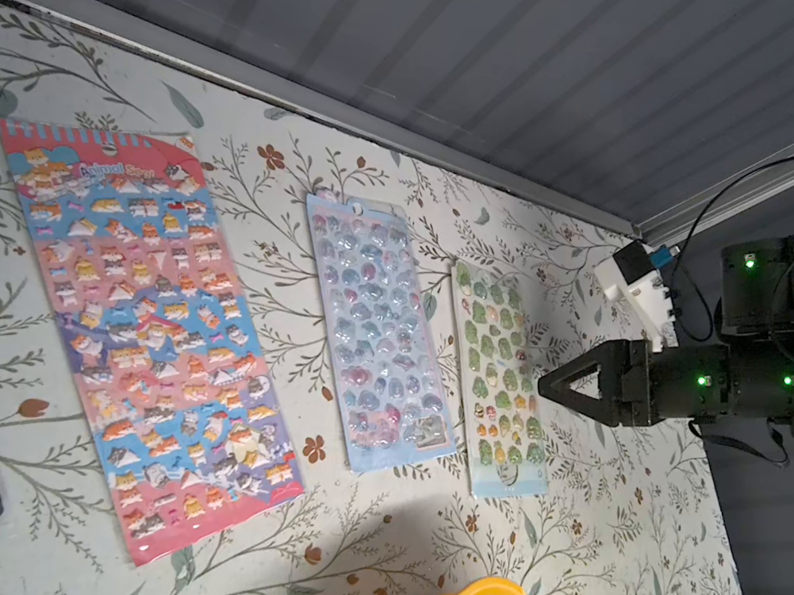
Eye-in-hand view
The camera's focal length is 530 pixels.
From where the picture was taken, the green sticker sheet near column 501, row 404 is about 18.7 in away.
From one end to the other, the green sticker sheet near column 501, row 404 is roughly 7.7 in.
